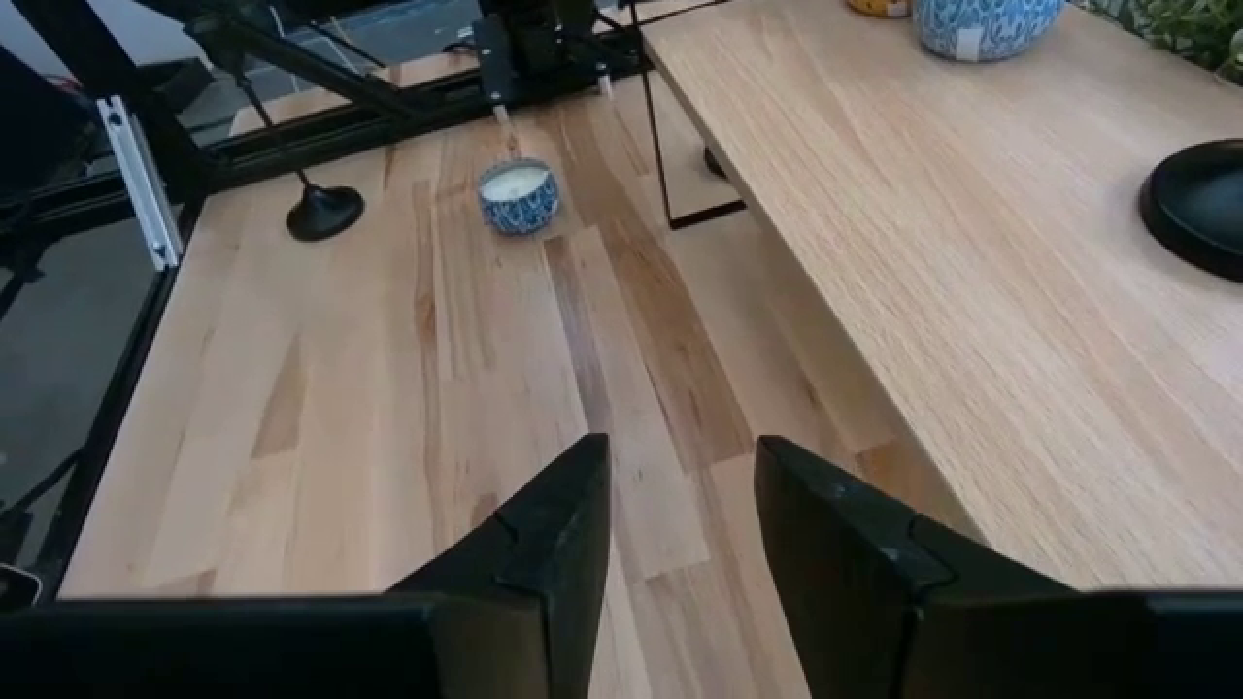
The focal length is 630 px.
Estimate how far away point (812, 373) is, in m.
0.37
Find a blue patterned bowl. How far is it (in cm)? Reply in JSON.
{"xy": [974, 30], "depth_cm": 27.3}
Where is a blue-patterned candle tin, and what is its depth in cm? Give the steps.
Position in the image: (519, 197)
Opposite edges: (483, 206), (557, 187)
Apparent size = √((557 − 483)² + (206 − 187)²) = 76 px
Real size ≈ 5.8 cm
Depth = focal length × real size / apparent size = 630 × 5.8 / 76 = 48.1 cm
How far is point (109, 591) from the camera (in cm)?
35.1
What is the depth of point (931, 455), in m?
0.17
